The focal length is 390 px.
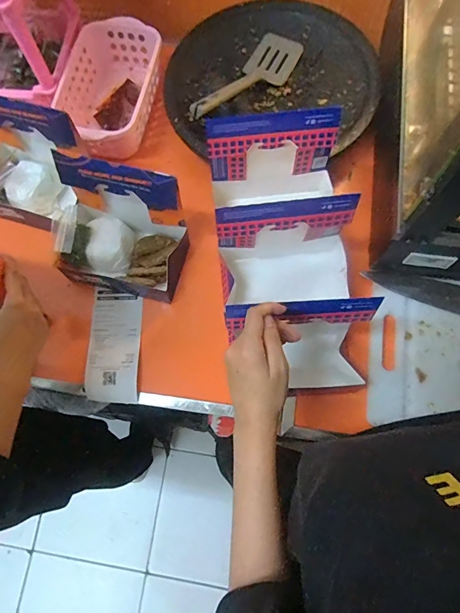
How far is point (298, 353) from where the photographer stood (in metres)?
0.585

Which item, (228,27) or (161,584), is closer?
(228,27)

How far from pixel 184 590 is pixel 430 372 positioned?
3.893 feet

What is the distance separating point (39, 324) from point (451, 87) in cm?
59.6

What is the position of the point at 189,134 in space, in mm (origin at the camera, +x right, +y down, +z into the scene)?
(-65, -269, 629)

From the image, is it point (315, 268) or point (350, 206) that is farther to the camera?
point (315, 268)

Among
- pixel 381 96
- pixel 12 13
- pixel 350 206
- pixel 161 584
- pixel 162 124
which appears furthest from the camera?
pixel 161 584

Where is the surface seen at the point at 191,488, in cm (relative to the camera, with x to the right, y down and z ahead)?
(-13.8, 65.4, 132.8)

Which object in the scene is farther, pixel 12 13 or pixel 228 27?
pixel 228 27

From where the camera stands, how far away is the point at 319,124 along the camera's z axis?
1.737ft

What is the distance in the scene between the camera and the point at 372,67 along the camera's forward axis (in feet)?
2.180

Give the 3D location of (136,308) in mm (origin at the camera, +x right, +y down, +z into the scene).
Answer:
(-149, 4, 603)

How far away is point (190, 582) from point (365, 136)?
139.4 centimetres

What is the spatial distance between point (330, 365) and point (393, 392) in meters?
0.093

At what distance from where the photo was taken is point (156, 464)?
131.8cm

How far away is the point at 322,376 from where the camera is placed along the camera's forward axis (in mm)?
578

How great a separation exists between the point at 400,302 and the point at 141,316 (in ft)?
1.291

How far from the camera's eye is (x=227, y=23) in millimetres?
723

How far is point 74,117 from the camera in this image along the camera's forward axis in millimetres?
689

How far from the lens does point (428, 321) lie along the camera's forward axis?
0.583 meters

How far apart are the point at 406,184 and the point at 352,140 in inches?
6.21

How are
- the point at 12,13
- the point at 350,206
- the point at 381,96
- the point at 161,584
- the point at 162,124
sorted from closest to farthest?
the point at 350,206
the point at 12,13
the point at 381,96
the point at 162,124
the point at 161,584

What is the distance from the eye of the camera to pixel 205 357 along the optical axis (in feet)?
1.958
